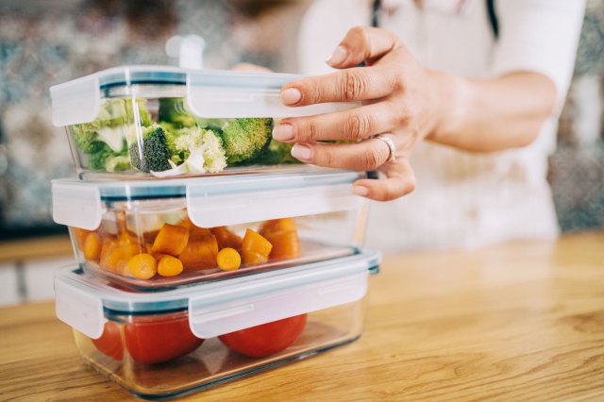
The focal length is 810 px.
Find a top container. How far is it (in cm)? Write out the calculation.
Location: (175, 123)
Endpoints: (53, 120), (353, 106)
Size in pixels = √((353 − 53)² + (120 − 106)²) = 300 px
Actual size ≈ 17.3 cm
Depth = focal length × actual size / size in pixels = 810 × 17.3 / 300 = 46.7 cm
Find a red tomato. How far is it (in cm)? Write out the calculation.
Location: (265, 337)
Endpoints: (226, 345), (305, 325)
Size in pixels = √((305 − 226)² + (345 − 325)²) = 81 px
Actual size ≈ 5.0 cm
Depth = focal length × actual size / size in pixels = 810 × 5.0 / 81 = 50.0 cm
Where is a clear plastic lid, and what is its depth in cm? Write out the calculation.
Location: (219, 296)
Endpoints: (58, 310), (366, 285)
Size in pixels = √((366 − 58)² + (310 − 285)²) = 309 px
Actual size ≈ 18.5 cm
Depth = focal length × actual size / size in pixels = 810 × 18.5 / 309 = 48.5 cm
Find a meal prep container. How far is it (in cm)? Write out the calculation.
Location: (213, 325)
Endpoints: (77, 342), (363, 305)
Size in pixels = √((363 − 77)² + (342 − 305)²) = 288 px
Actual size ≈ 17.2 cm
Depth = focal length × actual size / size in pixels = 810 × 17.2 / 288 = 48.4 cm
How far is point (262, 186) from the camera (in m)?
0.49
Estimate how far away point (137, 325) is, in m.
0.45
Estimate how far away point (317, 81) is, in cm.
50.5
